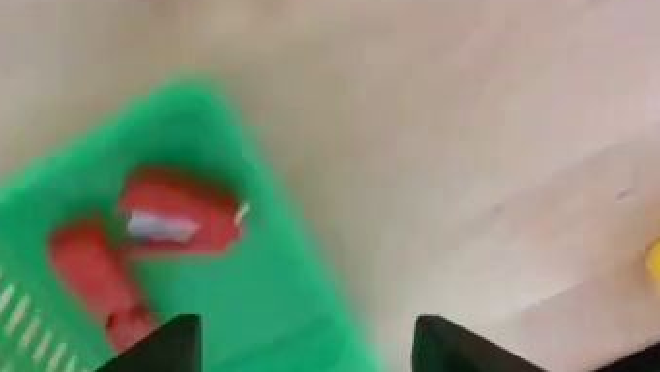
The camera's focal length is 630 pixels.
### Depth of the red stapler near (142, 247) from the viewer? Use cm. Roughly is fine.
20 centimeters.

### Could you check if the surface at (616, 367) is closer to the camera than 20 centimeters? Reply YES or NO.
NO.

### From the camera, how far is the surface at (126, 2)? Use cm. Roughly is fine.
18 centimeters.

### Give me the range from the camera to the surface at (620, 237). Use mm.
244 millimeters.

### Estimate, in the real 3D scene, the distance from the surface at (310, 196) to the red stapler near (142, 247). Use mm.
59 millimeters.

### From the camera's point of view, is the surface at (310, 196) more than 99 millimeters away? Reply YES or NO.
YES.

